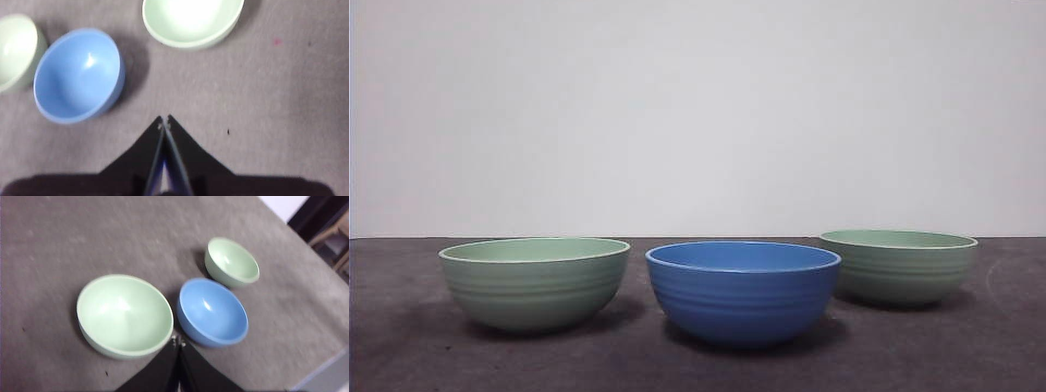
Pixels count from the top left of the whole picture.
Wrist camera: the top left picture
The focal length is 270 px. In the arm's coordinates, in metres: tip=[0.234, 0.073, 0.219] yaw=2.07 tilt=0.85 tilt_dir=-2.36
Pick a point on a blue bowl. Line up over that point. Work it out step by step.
Blue bowl: pixel (79, 75)
Where the gripper would land: (216, 166)
Offset right in the image ≈ -0.209 m
Offset up in the image ≈ 0.143 m
Image right, in the arm's axes = (cos(yaw), sin(yaw)) = (cos(2.07), sin(2.07)) = (-0.479, 0.878)
Image up, in the arm's axes = (-sin(yaw), cos(yaw)) = (-0.878, -0.479)
Move = offset right × image right + offset up × image up = -0.209 × (-0.479, 0.878) + 0.143 × (-0.878, -0.479) = (-0.025, -0.252) m
Target = tip + move = (0.234, 0.073) + (-0.025, -0.252) = (0.209, -0.179) m
Distance to move = √((-0.025)² + (-0.252)²) = 0.253 m
Already lined up (within 0.02 m)? 0.253 ≥ 0.02, so no
